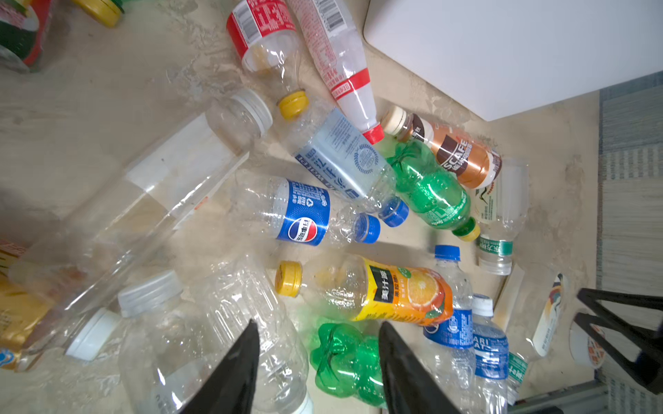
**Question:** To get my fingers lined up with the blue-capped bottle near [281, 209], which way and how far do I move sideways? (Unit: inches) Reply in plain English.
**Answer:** With respect to the gripper tips, the lateral displacement of the blue-capped bottle near [281, 209] is 1.3 in left.

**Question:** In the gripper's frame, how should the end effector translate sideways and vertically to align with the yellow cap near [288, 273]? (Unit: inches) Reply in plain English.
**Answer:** To center the yellow cap near [288, 273] on the tool axis, the gripper moves 1.2 in left and 2.5 in down.

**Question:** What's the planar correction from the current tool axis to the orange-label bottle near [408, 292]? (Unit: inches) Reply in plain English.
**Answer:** Aligning the claw with the orange-label bottle near [408, 292] in the gripper frame takes 3.6 in right and 4.1 in down.

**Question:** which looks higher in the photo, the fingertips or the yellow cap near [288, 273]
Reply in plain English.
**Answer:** In the photo, the yellow cap near [288, 273] appears higher than the fingertips.

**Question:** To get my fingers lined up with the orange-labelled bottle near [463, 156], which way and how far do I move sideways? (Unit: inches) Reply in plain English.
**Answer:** With respect to the gripper tips, the lateral displacement of the orange-labelled bottle near [463, 156] is 7.0 in right.

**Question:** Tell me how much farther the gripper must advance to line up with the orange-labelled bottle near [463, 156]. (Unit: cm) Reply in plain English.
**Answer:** Along the tool axis, the orange-labelled bottle near [463, 156] sits beyond the tool tip by 21.9 cm.

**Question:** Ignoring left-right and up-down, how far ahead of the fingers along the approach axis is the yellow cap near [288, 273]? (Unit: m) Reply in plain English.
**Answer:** Measured along the approach axis, the fingertips are short of the yellow cap near [288, 273] by 0.100 m.

